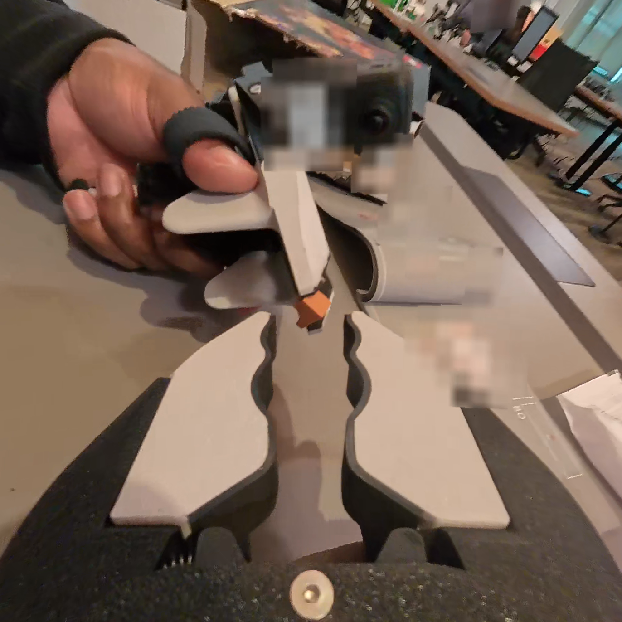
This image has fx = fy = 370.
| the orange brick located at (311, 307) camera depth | 5.3 inches |
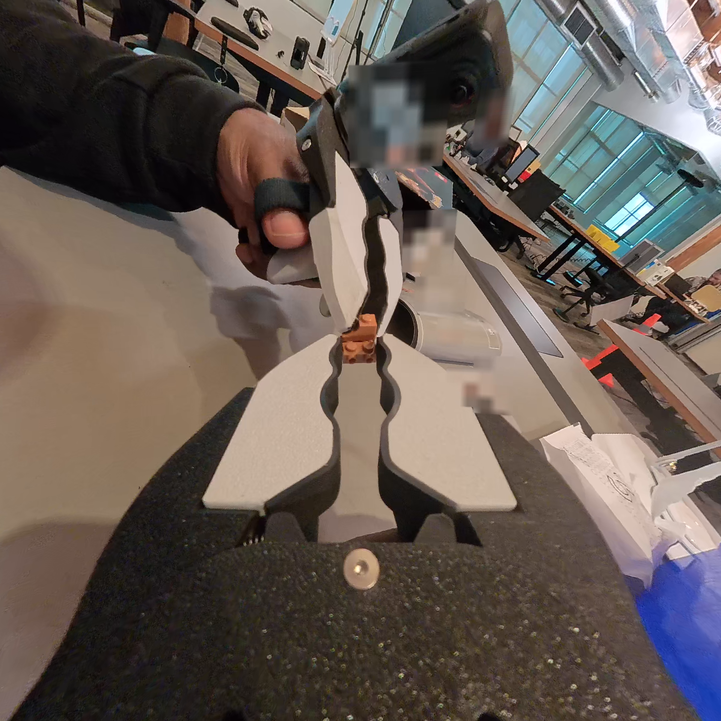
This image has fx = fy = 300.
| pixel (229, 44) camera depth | 49.4 inches |
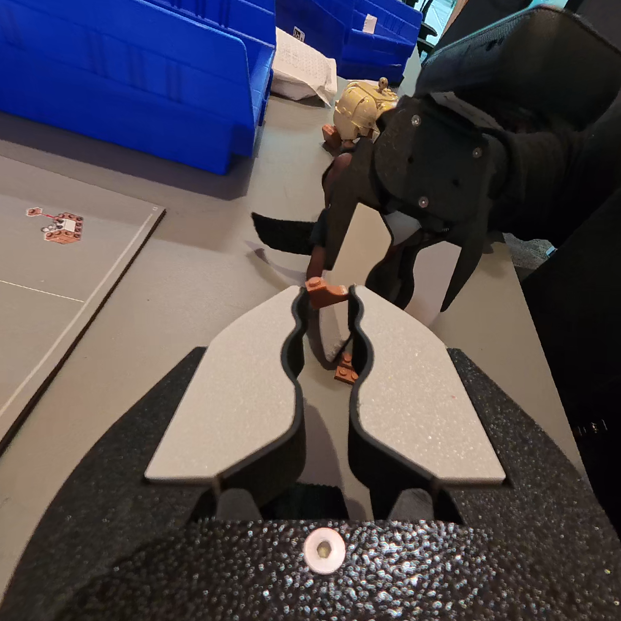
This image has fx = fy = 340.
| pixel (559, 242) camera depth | 14.2 inches |
